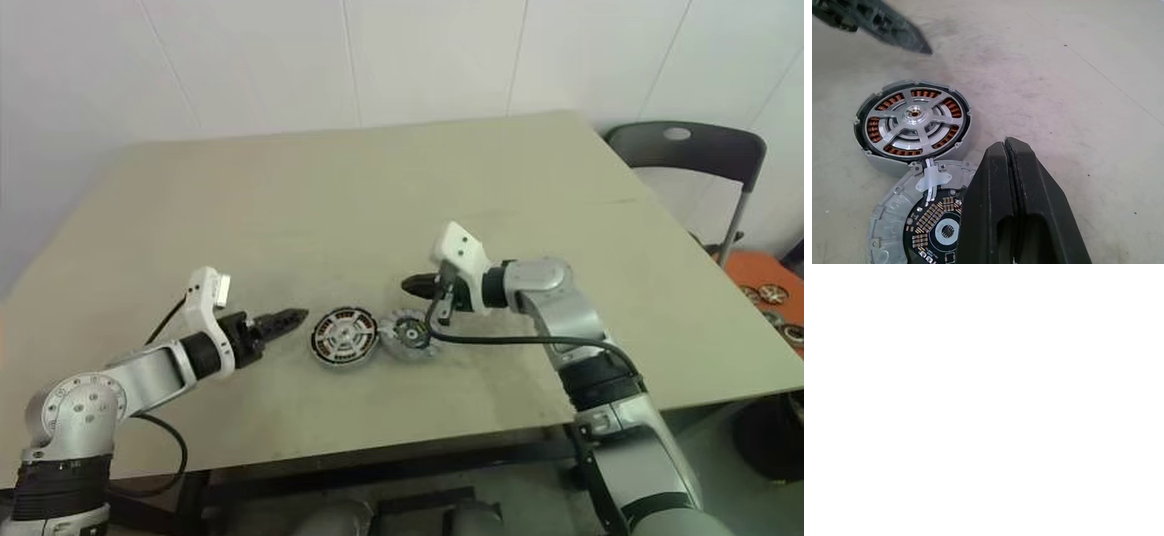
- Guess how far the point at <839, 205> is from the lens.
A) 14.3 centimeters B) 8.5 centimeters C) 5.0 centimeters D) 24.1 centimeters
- A
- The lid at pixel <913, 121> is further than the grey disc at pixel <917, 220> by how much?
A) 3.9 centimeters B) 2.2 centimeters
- A
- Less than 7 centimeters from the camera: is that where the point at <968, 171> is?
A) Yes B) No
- B
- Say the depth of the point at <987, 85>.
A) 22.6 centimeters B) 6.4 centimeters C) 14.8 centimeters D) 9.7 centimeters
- A
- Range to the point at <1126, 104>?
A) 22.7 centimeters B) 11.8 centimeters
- A
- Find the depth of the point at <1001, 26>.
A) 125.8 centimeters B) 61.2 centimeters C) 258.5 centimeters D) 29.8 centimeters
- D
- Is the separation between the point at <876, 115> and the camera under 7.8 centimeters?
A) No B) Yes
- A
